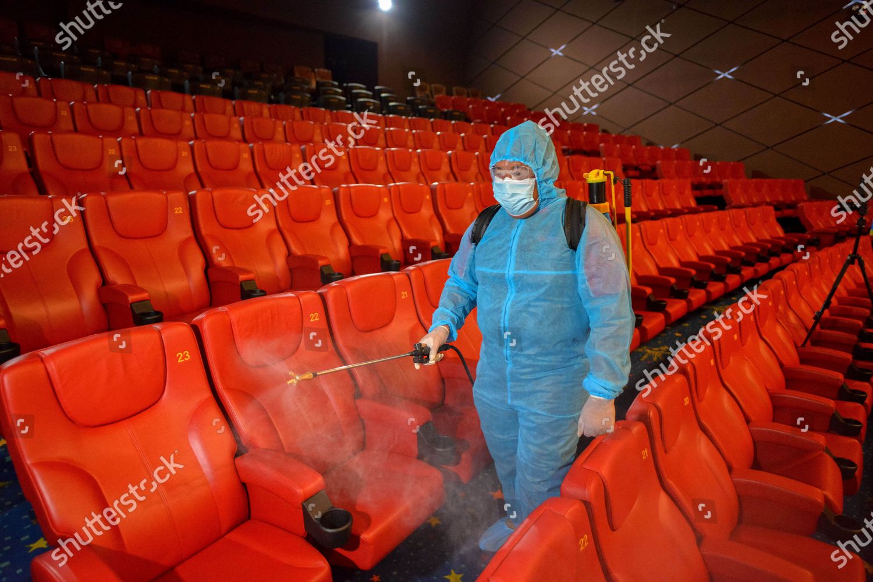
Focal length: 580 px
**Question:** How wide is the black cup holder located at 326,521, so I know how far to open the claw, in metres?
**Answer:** 0.11m

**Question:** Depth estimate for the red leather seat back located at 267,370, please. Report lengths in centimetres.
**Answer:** 176cm

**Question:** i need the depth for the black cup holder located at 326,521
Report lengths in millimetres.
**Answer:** 1388mm

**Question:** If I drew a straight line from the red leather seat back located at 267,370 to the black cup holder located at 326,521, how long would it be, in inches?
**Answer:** 21in

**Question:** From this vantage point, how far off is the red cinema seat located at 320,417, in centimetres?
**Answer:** 181cm

